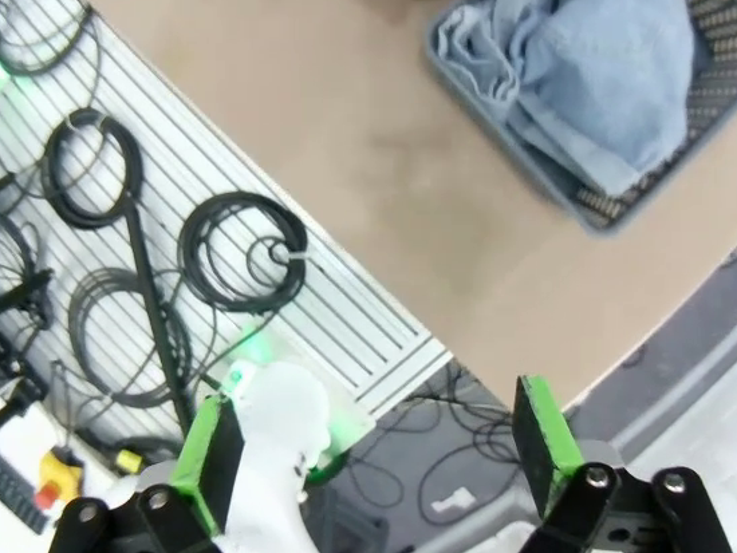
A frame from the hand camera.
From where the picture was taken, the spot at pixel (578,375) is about 52.3 centimetres away.
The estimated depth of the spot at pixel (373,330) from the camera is 67.4 centimetres.
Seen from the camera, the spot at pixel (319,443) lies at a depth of 65.7 centimetres.
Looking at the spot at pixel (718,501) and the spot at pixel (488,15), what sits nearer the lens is the spot at pixel (488,15).
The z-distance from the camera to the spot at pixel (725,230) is 46.6 centimetres.
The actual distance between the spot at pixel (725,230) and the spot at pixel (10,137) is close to 103.7 centimetres.
